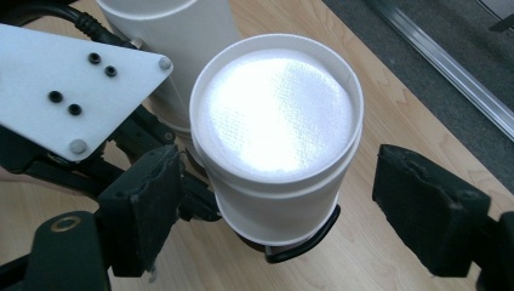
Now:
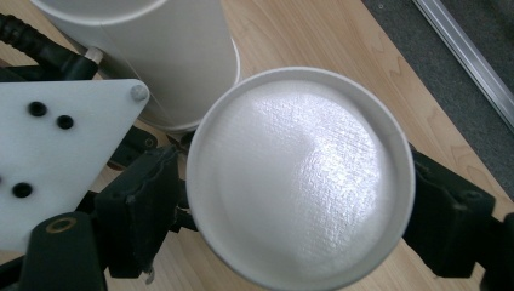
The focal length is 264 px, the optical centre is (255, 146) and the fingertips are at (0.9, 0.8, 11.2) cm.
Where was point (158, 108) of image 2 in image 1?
[178, 102]
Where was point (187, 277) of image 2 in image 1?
out of view
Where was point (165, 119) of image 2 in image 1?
[184, 117]
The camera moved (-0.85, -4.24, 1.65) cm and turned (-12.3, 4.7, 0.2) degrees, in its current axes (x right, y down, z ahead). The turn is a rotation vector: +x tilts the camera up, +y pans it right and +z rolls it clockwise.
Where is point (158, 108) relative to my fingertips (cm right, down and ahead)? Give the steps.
Same point in image 1: (178, 102)
Lens distortion: small
Without the rotation = (178, 102) rotated by (12.3, -4.7, -0.2) degrees = (148, 39)
Disparity in y = 39 - 108 = -69 px
Pixels from centre = 39 - 146 = -107 px
Depth = (focal length * move down - pixels from centre * move ahead) / disparity = (264 * (-4.24) - (-107) * 1.65) / (-69) = (-1119.36 - (-176.55)) / (-69) = -942.81 / (-69) = 13.7 cm
Right of the camera = (x - centre x) * depth / focal length = (158 - 255) * 13.7 / 264 = -5.0 cm
Down from the camera = (y - centre y) * depth / focal length = (108 - 146) * 13.7 / 264 = -2.0 cm
From the fingertips = (right, down, depth) - fingertips = (-5.0, -2.0, 13.7) - (0.9, 0.8, 11.2) = (-5.9, -2.8, 2.5) cm
Between the fingers? no
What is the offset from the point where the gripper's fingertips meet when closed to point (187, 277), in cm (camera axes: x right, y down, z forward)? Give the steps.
Same point in image 1: out of view, so can't triangulate
Depth by eye ≈ 29.6 cm
Right of the camera = (x - centre x) * depth / focal length = (187 - 255) * 29.6 / 264 = -7.6 cm
Down from the camera = (y - centre y) * depth / focal length = (277 - 146) * 29.6 / 264 = 14.7 cm
From the fingertips = (right, down, depth) - fingertips = (-7.6, 14.7, 29.6) - (0.9, 0.8, 11.2) = (-8.5, 13.9, 18.4) cm
Between the fingers? no
